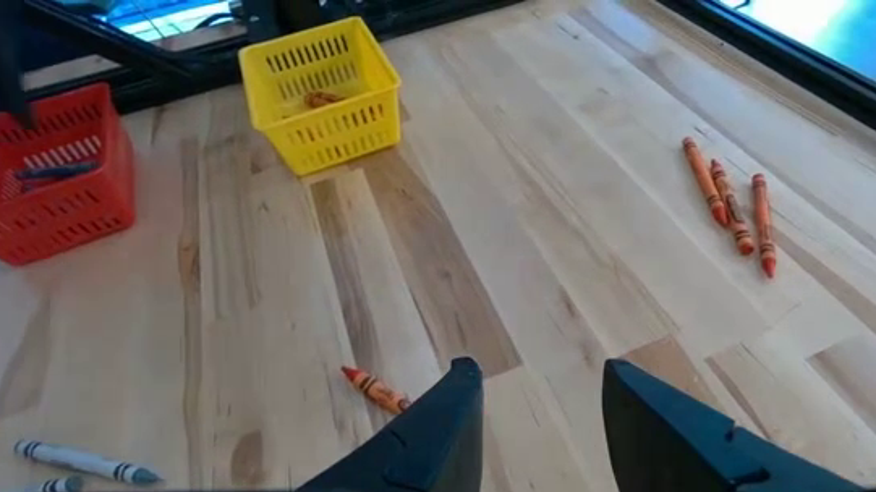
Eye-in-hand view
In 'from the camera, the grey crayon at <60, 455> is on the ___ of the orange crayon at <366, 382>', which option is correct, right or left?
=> left
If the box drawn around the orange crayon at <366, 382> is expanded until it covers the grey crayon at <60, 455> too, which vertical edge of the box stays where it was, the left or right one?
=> right
